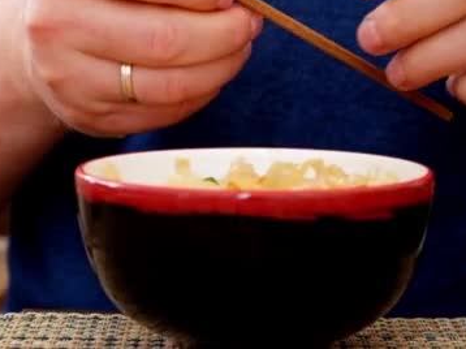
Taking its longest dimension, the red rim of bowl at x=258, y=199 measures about 5.4 in.
